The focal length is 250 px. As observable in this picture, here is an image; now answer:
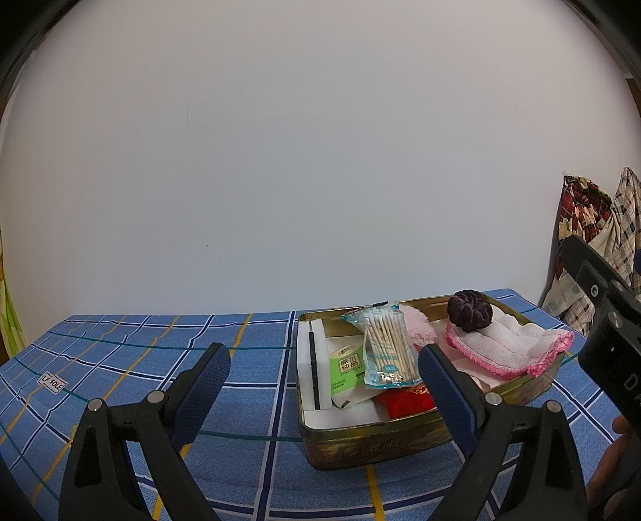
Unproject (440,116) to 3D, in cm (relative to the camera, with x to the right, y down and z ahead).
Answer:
(22.4, -29.9, 35.8)

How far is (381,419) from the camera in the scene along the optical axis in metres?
0.192

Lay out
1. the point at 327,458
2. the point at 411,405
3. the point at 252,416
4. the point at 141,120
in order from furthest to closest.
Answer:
the point at 141,120
the point at 252,416
the point at 411,405
the point at 327,458

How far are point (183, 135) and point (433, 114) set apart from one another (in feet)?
1.527

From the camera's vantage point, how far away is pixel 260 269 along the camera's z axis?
1.422ft

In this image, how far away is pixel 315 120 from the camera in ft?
1.172

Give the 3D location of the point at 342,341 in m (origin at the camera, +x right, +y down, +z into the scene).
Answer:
(0.028, 0.093, 0.331)

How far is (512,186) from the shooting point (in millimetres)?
407

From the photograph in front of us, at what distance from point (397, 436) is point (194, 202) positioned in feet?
1.473

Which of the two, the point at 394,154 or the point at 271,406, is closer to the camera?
the point at 271,406

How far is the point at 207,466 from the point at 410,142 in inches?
20.78

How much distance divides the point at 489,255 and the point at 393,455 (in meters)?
0.475

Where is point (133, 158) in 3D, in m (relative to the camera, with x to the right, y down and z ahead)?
(-0.382, -0.234, 0.345)

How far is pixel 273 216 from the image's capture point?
1.337 ft

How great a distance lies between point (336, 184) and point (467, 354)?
1.064 ft

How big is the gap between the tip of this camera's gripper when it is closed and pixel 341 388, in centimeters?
10.4

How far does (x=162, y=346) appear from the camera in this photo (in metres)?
0.331

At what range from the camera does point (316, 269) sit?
1.446ft

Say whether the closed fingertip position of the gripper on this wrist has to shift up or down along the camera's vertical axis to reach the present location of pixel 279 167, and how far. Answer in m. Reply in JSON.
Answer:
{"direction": "up", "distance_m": 0.214}

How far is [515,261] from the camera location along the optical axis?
1.525ft

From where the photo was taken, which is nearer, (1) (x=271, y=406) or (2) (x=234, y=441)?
(2) (x=234, y=441)

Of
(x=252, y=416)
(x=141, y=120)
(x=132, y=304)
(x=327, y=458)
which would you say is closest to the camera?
(x=327, y=458)

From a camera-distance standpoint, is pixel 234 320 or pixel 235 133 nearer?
pixel 235 133

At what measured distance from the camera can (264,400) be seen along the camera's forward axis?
233 mm

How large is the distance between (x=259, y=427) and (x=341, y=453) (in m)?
0.092

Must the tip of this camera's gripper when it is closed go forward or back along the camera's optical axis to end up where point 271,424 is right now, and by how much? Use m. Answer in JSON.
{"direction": "forward", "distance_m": 0.071}

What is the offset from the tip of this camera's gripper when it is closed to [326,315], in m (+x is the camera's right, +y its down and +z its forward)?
(0.006, 0.022, 0.203)
